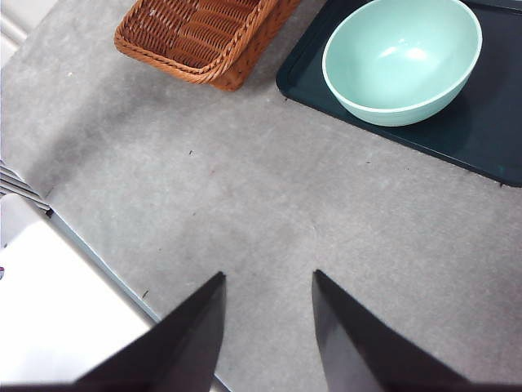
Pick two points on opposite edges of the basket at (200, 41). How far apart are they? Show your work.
Physical size ≈ 18.1 cm
Opposite edges: (115, 45), (267, 45)
Size in the image = 267 − 115 = 152 px
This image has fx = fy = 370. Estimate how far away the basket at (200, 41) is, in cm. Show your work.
Depth = focal length × physical size ÷ size in the image = 370 × 18.1 ÷ 152 = 44.1 cm
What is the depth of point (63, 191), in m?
0.468
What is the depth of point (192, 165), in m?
0.405
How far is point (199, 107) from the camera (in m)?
0.435
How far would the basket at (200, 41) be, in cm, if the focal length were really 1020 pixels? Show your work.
Depth = focal length × physical size ÷ size in the image = 1020 × 18.1 ÷ 152 = 121.5 cm
